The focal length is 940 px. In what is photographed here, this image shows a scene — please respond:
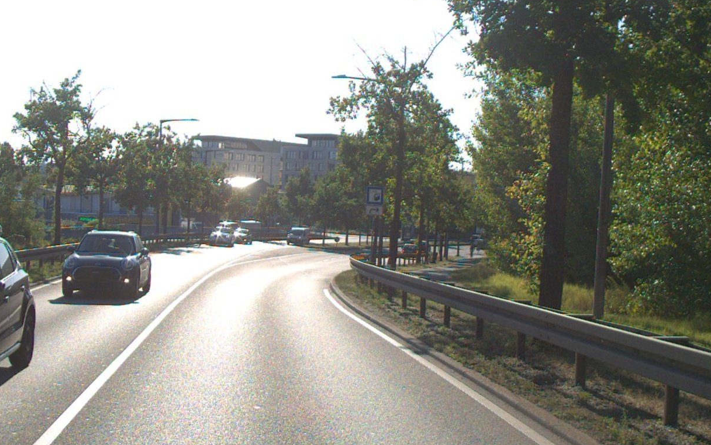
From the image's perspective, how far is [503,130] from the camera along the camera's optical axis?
3384cm

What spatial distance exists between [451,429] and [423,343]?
18.0ft

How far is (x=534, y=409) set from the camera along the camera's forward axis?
27.5 feet

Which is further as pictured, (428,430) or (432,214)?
(432,214)

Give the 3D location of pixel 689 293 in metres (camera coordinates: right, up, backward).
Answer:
(6.72, -1.36, -19.55)

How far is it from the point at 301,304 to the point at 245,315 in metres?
3.20

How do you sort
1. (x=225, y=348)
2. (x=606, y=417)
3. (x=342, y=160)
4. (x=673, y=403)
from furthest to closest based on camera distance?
(x=342, y=160) > (x=225, y=348) > (x=673, y=403) > (x=606, y=417)

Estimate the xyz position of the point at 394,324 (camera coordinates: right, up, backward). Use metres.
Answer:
(0.64, -1.61, -15.76)

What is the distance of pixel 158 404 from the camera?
27.2ft

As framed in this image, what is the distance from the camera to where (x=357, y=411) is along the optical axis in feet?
27.0

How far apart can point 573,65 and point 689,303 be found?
907cm

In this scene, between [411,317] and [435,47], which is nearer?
[411,317]

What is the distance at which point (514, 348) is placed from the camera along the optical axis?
12.2 meters

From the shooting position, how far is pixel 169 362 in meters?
11.0

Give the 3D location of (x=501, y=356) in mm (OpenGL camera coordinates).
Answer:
(1782, -1560, -11704)

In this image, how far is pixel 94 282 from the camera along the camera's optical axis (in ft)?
70.5

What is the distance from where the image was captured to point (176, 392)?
29.6ft

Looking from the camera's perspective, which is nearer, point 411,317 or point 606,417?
point 606,417

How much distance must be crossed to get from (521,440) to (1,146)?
30.7 meters

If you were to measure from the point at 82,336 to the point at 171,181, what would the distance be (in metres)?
58.9

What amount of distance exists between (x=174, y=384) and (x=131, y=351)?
262 centimetres

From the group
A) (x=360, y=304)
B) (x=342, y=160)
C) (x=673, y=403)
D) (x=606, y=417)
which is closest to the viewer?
(x=606, y=417)

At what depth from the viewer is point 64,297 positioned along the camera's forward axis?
20434 mm
